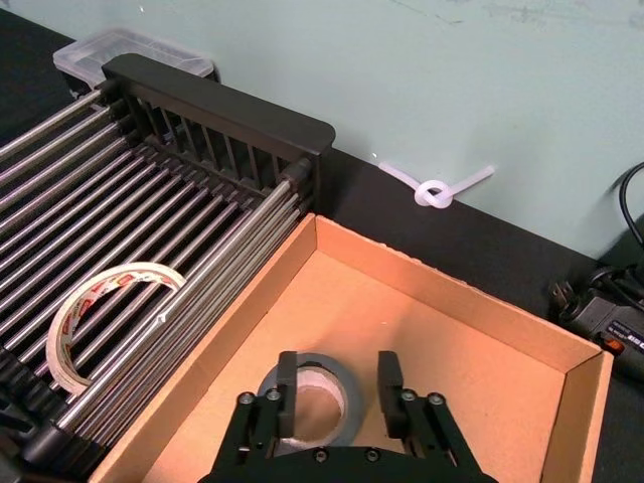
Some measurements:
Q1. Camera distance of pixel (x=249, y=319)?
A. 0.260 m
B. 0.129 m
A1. A

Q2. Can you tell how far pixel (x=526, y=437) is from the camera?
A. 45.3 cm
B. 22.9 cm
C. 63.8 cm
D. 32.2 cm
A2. B

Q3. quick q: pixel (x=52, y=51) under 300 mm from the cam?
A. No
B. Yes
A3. A

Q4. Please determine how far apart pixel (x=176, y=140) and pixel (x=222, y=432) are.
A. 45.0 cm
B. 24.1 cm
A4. B

